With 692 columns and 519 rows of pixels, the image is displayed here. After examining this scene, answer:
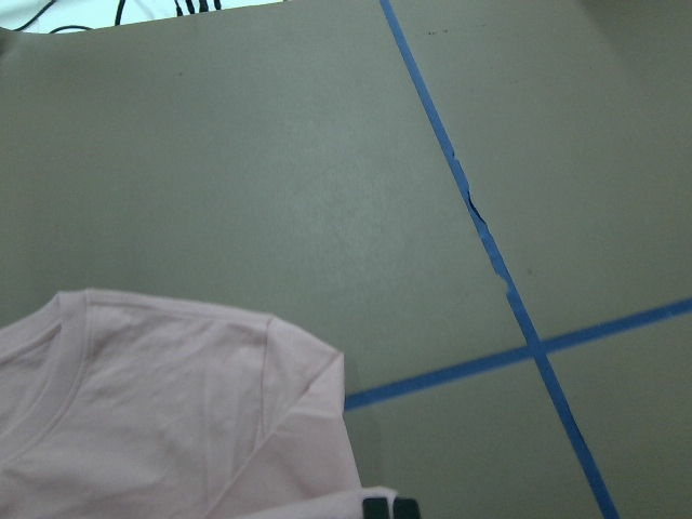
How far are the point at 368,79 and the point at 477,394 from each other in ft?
0.97

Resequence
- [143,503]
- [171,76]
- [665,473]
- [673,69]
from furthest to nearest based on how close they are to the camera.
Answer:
[673,69] > [171,76] > [665,473] > [143,503]

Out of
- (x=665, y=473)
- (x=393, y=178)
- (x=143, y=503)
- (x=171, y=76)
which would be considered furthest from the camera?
(x=171, y=76)

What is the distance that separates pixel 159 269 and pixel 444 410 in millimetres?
228

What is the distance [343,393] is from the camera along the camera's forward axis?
0.33 metres

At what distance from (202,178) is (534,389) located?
0.30m

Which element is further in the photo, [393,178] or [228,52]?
[228,52]

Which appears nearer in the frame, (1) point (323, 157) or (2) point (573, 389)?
(2) point (573, 389)

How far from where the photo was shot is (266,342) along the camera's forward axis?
1.143 feet

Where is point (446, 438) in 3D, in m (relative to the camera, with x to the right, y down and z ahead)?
(0.064, 0.118, 0.326)

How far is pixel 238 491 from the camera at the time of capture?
0.30 meters

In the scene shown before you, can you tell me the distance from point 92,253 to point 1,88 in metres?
0.20

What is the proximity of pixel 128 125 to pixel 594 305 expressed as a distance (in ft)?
1.33

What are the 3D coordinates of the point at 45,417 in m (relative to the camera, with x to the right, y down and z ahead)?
(-0.191, 0.102, 0.316)

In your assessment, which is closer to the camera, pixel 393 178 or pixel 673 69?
pixel 393 178

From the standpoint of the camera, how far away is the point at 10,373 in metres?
0.33

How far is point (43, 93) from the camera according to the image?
0.44 m

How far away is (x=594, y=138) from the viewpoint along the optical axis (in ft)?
1.47

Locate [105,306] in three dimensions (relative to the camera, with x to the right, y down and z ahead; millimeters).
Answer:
(-173, 35, 356)

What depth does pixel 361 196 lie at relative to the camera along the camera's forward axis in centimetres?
40.8

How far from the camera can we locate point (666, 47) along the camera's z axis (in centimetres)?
50.7

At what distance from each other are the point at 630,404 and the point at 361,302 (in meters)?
0.20

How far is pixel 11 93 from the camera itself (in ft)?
1.44
